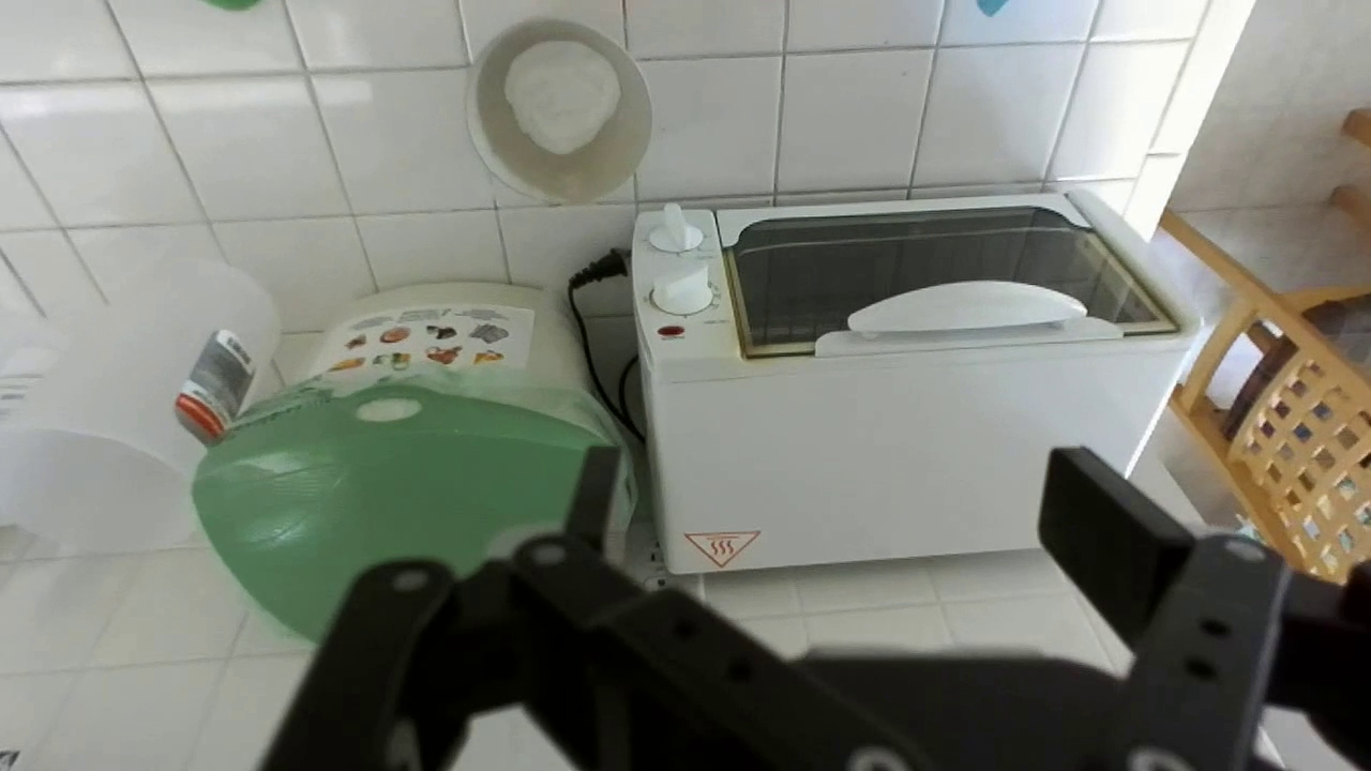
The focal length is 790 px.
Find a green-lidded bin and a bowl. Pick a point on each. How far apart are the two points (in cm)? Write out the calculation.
Green-lidded bin: at (408, 470), depth ≈ 49.2 cm
Bowl: at (632, 117), depth ≈ 52.7 cm
Difference in the image plane ≈ 27.1 cm
Depth difference = 52.7 − 49.2 = 3.5 cm
Straight-line distance = √(difference in the image plane² + depth difference²) = √(27.1² + 3.5²) = 27.3 cm
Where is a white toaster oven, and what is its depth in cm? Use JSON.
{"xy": [910, 451], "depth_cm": 53.3}
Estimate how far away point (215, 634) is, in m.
0.599
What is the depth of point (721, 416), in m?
0.498
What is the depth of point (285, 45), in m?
0.533
